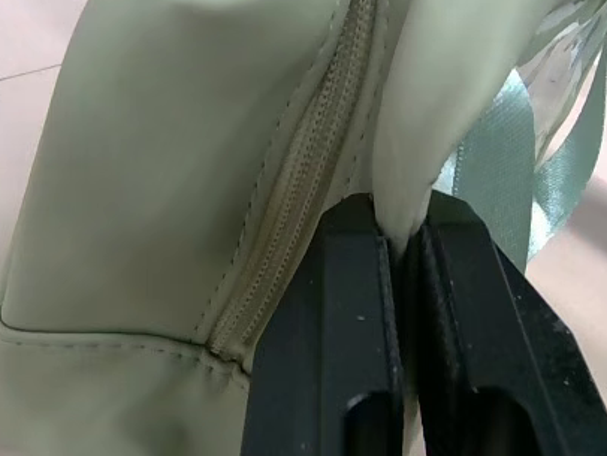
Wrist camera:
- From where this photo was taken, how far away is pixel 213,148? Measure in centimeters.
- Roughly 10.0 centimeters
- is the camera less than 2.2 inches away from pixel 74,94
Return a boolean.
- False
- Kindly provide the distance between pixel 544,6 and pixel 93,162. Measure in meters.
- Roughly 0.080 meters
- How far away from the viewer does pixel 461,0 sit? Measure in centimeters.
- Roughly 8.6 centimeters
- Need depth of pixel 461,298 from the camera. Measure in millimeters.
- Roughly 65 millimeters
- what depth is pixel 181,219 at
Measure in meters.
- Roughly 0.105 meters
